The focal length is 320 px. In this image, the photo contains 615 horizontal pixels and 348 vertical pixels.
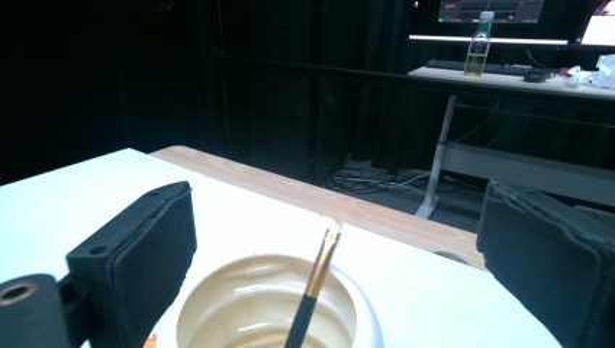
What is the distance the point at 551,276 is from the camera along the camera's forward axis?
67 millimetres

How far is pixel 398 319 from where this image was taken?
260 millimetres

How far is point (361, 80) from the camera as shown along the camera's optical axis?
1044mm

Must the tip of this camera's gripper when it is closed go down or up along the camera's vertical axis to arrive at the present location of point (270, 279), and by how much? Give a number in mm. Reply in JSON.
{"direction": "down", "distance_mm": 56}

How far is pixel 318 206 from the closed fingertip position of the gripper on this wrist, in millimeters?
336

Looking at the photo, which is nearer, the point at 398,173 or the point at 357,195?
the point at 357,195

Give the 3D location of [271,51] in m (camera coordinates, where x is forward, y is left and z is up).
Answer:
(1.454, 0.161, 0.566)

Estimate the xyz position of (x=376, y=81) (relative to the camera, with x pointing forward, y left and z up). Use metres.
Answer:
(1.024, -0.226, 0.299)

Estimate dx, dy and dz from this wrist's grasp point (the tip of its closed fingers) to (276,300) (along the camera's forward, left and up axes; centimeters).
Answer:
(7.9, 2.7, -7.1)

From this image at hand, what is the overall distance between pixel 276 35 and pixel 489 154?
1.165m

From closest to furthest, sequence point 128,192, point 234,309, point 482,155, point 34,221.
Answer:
point 234,309 < point 34,221 < point 128,192 < point 482,155

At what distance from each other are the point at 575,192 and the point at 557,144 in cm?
23.9

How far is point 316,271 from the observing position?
0.542 feet

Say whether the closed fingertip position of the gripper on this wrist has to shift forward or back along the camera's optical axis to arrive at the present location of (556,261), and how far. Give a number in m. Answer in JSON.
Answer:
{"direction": "back", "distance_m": 0.047}

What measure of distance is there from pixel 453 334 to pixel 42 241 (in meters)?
0.403

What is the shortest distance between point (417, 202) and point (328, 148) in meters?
0.598

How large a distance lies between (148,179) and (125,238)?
45.0 cm

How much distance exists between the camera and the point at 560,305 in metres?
0.065

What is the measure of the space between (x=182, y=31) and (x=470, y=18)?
1.240 metres

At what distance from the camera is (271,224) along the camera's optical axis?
14.78 inches

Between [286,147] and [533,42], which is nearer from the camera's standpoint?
[533,42]

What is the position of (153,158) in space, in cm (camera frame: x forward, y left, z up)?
(52.8, 25.8, 2.5)

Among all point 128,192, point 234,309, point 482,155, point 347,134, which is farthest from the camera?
point 347,134

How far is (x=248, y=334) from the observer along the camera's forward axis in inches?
7.56

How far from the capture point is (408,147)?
6.864 feet

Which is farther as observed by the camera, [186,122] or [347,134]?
[347,134]

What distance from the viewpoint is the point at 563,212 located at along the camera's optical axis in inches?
2.70
